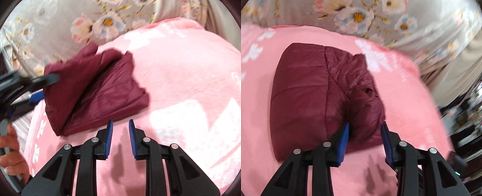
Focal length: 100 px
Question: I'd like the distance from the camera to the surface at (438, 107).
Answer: 40.3 inches

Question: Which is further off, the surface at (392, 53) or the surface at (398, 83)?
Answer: the surface at (392, 53)

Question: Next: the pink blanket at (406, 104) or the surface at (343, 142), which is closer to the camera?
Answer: the surface at (343, 142)

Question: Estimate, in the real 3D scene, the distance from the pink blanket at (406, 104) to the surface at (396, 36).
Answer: 18.6 inches

